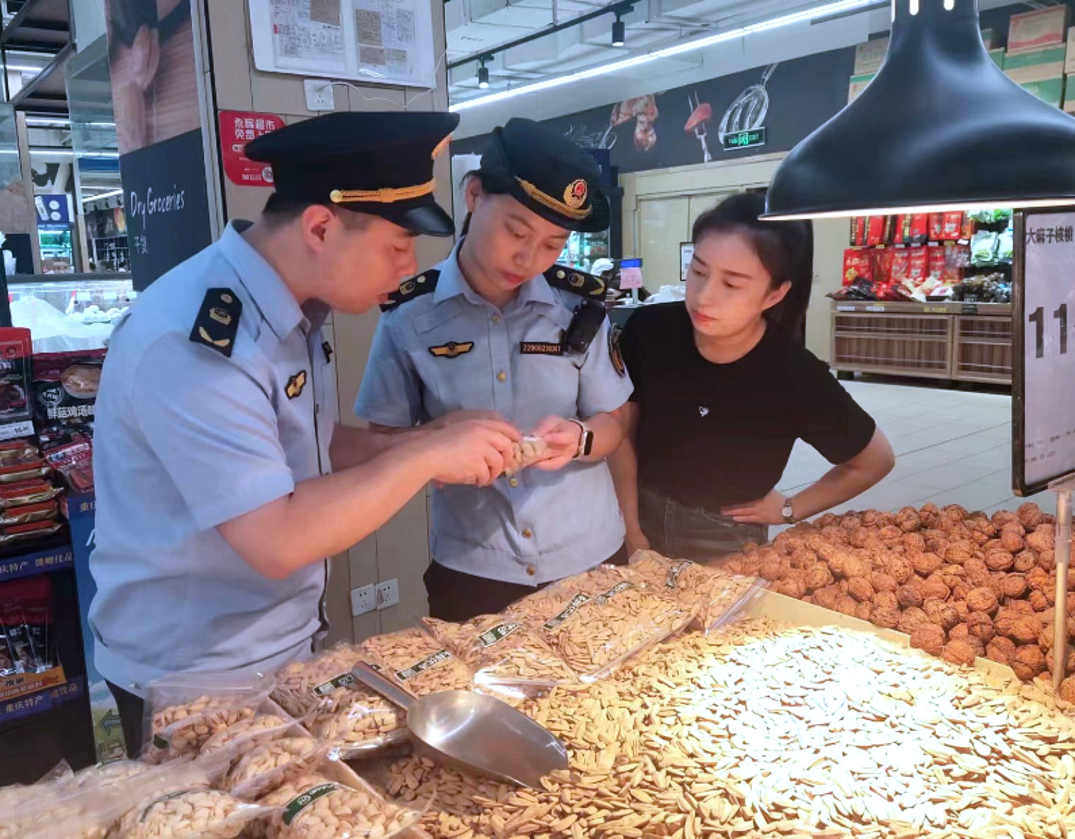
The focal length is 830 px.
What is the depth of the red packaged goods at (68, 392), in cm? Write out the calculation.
Opposite edges: (68, 351), (68, 425)
True span: about 22.1 cm
Span in the image = 425 - 351 = 74 px
Depth = focal length * true span / span in the image = 830 * 22.1 / 74 = 247.9 cm
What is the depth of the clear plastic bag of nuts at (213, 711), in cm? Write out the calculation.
Opposite edges: (145, 696), (272, 690)
True span: about 16.6 cm
Span in the image = sqrt((272 - 145)^2 + (696 - 690)^2) = 127 px
Depth = focal length * true span / span in the image = 830 * 16.6 / 127 = 108.5 cm
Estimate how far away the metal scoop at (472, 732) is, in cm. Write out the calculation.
Opposite edges: (356, 679), (566, 750)
True span: about 29.1 cm
Span in the image = sqrt((566 - 356)^2 + (750 - 679)^2) = 222 px
Depth = focal length * true span / span in the image = 830 * 29.1 / 222 = 108.8 cm
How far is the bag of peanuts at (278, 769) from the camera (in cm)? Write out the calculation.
Opposite edges: (223, 788), (317, 740)
True span: about 12.3 cm
Span in the image = sqrt((317 - 223)^2 + (788 - 740)^2) = 106 px
Depth = focal length * true span / span in the image = 830 * 12.3 / 106 = 96.3 cm
